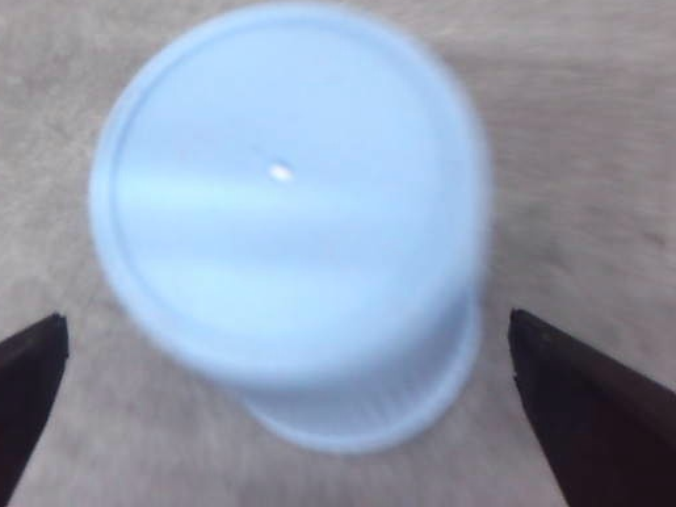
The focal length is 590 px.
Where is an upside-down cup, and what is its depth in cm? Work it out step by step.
Pixel: (289, 226)
Opposite edges: (195, 371), (430, 54)
Size in the image = √((430 - 195)² + (371 - 54)²) = 395 px
Real size ≈ 5.5 cm
Depth = focal length · real size / size in the image = 590 · 5.5 / 395 = 8.2 cm
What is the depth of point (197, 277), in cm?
8.0
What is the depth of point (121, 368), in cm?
18.6
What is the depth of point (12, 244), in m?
0.207
